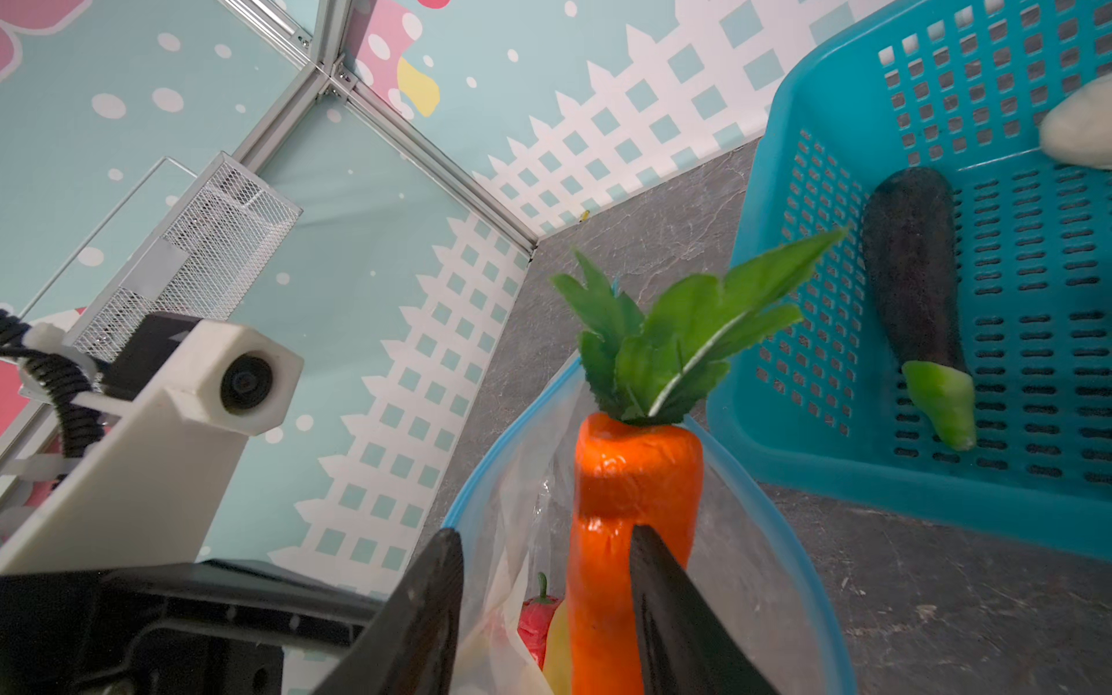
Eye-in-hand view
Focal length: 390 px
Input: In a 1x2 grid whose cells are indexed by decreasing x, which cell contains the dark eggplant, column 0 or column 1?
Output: Column 0
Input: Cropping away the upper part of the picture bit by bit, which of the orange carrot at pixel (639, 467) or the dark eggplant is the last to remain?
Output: The orange carrot
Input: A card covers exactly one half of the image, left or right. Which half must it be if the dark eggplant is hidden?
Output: Right
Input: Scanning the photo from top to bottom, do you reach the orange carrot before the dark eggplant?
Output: No
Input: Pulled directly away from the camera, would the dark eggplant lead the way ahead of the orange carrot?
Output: Yes
